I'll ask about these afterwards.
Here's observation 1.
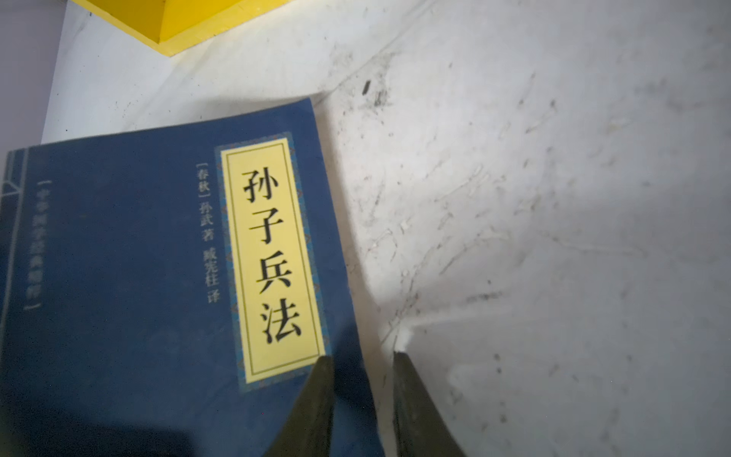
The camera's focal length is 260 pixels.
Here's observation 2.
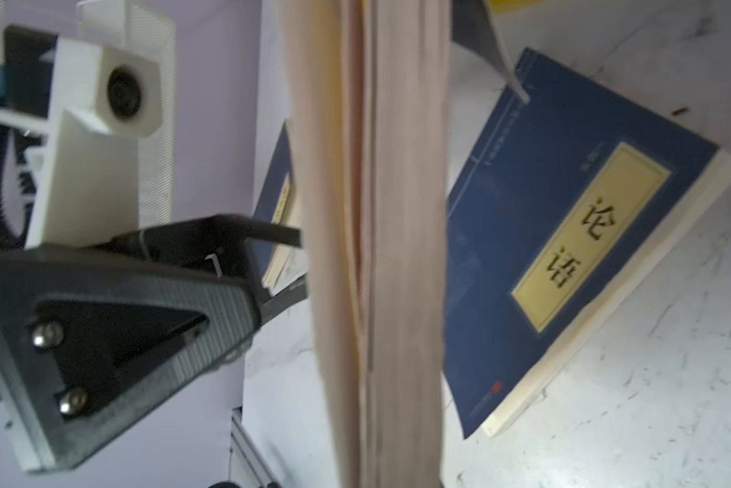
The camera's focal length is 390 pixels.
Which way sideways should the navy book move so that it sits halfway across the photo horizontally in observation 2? left
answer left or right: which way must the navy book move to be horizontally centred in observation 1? right
